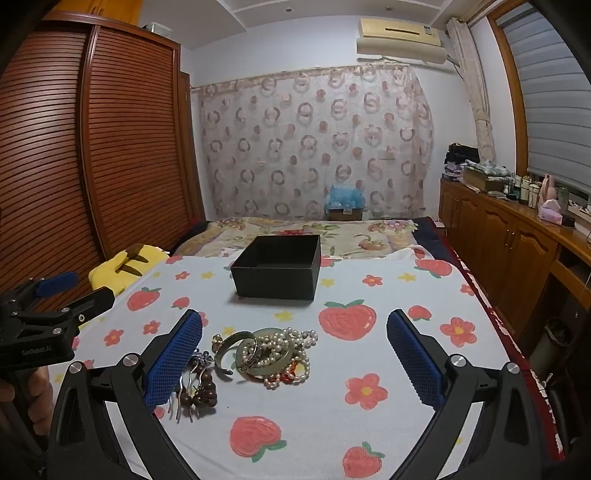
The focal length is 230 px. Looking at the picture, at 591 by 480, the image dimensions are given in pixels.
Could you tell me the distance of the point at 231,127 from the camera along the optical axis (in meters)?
2.02

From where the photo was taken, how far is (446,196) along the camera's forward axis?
1796mm

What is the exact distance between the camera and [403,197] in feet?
6.50

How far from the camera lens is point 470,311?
10.14 inches

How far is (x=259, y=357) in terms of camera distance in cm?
23.5

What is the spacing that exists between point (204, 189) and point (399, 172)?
206.0 centimetres

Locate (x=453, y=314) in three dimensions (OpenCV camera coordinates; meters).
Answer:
(0.231, 0.095, 0.264)

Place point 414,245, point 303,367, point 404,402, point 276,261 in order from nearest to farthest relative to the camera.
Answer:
1. point 404,402
2. point 303,367
3. point 276,261
4. point 414,245

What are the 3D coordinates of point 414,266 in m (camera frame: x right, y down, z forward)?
(0.230, 0.034, 0.392)

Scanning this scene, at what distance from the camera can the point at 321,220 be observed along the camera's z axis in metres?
2.28

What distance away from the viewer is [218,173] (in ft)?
7.38

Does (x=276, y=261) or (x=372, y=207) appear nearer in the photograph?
(x=276, y=261)

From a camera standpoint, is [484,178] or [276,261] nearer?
[276,261]

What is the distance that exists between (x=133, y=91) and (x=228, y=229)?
1.06 m

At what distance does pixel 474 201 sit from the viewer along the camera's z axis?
1.29 meters

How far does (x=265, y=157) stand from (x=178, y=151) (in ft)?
3.40

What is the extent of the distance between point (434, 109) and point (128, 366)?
248.7 centimetres

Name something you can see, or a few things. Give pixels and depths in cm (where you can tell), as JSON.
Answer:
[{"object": "white pearl necklace", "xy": [277, 347]}, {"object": "open black cardboard box", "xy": [277, 271], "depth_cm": 33.1}]
